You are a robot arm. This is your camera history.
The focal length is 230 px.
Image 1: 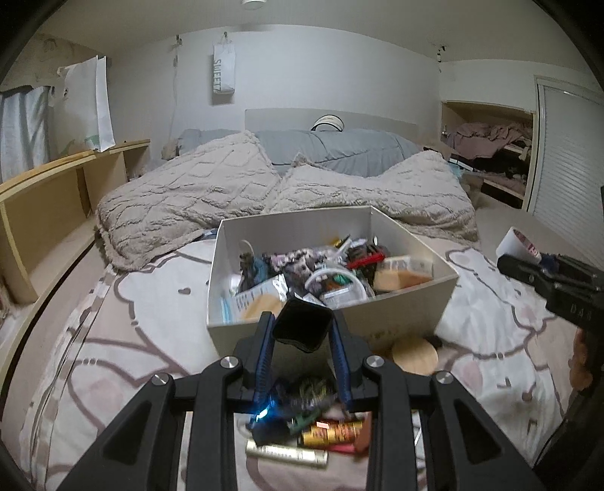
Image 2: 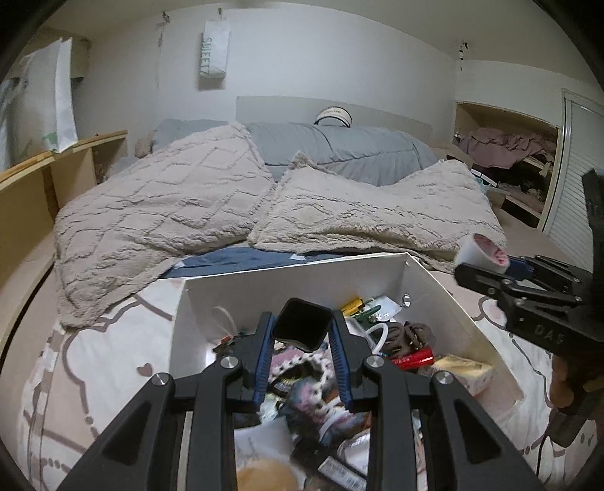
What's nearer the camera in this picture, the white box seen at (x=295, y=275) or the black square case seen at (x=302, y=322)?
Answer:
the black square case
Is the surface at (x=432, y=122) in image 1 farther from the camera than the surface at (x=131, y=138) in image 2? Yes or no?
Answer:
yes
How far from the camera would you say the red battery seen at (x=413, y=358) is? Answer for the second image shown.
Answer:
202 mm
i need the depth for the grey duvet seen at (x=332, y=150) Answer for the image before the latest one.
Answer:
936 mm
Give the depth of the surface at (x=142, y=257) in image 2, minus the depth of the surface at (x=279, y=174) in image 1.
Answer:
-493 mm
